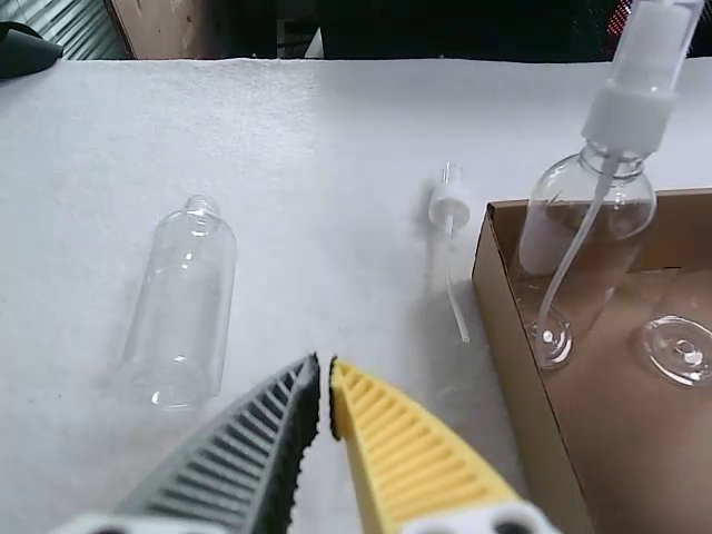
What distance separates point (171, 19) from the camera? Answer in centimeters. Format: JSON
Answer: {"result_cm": 111.5}
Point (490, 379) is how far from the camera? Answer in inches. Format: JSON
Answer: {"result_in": 8.9}
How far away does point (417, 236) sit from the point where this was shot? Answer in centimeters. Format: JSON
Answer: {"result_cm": 28.9}
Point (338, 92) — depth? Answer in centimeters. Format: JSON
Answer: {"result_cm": 40.1}
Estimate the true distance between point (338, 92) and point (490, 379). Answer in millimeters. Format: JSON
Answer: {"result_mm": 269}
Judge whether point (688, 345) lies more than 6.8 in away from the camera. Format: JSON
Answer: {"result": true}
